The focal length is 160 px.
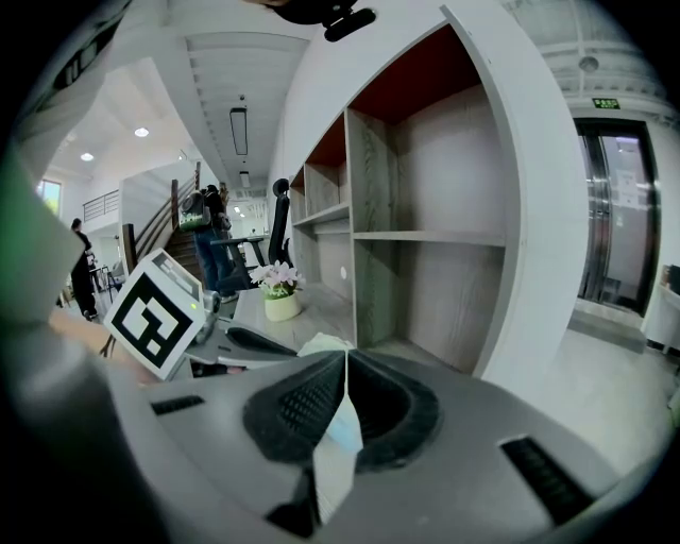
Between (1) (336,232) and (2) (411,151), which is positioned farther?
(1) (336,232)

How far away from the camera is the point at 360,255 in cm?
31.9

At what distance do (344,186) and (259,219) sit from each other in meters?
4.118

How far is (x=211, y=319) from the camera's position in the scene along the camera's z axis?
5.16 inches

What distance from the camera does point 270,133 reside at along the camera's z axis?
2054 mm

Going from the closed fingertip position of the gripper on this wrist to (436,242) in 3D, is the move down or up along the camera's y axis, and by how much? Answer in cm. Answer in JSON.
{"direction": "up", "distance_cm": 10.6}

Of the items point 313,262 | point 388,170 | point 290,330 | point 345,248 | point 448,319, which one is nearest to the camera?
point 448,319

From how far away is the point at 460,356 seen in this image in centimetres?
25.7

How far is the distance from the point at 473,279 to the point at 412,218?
0.175 m

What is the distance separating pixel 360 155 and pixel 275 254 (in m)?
0.980

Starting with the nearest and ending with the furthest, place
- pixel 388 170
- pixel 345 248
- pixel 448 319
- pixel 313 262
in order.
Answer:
pixel 448 319 → pixel 388 170 → pixel 345 248 → pixel 313 262

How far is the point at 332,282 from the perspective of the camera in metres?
0.783

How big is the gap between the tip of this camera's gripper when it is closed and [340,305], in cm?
52.0

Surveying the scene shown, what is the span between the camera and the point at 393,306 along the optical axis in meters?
0.398

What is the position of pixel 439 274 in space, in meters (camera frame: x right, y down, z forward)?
(0.188, 0.009, 0.291)

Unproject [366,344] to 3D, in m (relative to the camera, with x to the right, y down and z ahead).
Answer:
(0.054, 0.185, 0.375)

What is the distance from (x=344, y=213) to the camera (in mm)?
406

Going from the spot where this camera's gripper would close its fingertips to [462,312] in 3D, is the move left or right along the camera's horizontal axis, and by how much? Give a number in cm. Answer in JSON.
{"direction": "right", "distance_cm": 22.6}

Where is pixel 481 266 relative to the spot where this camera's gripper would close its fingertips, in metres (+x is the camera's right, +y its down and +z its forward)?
(0.229, -0.060, 0.107)

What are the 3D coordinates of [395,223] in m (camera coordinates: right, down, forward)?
(0.118, -0.107, 0.351)

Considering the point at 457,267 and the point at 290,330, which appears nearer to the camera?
the point at 457,267

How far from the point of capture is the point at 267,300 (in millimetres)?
510

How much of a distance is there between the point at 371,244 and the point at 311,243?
60.8cm

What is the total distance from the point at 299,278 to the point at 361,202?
332mm

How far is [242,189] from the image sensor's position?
352.7 centimetres

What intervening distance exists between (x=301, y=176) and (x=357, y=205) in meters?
0.496

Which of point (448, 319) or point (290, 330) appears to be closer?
point (448, 319)
